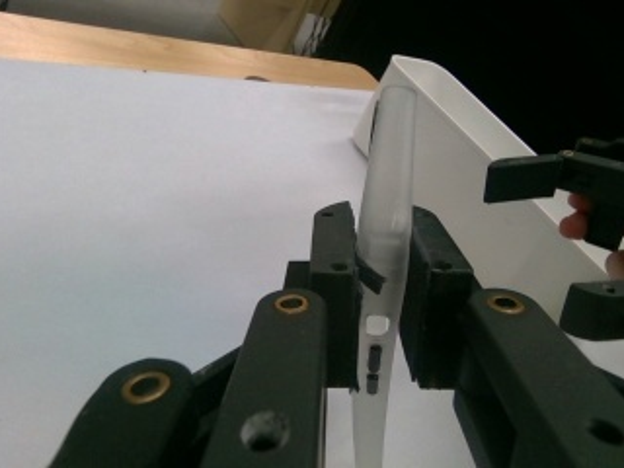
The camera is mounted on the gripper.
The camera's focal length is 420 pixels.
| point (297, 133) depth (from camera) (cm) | 40.7 |
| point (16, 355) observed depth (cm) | 18.4 |
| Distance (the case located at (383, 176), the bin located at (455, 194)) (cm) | 28.4 |
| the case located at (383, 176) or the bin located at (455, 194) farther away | bin |
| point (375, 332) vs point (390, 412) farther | point (390, 412) |
